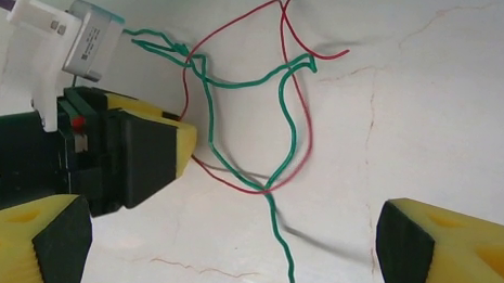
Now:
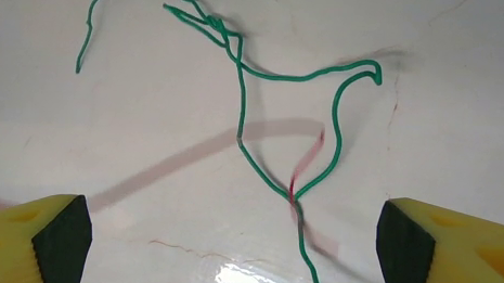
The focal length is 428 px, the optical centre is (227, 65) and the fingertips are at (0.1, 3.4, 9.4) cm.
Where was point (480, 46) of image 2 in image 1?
[446, 64]
